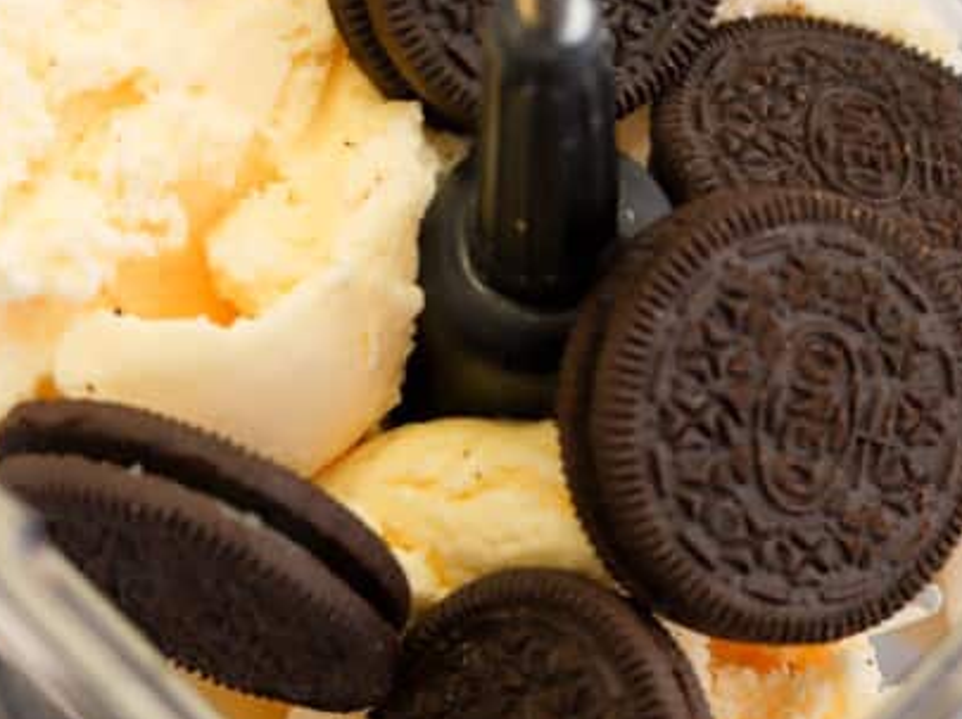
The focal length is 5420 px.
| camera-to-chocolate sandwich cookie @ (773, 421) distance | 535 millimeters |
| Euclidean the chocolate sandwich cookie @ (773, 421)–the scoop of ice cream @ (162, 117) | 73 millimeters |
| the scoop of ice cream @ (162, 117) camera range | 561 millimeters |
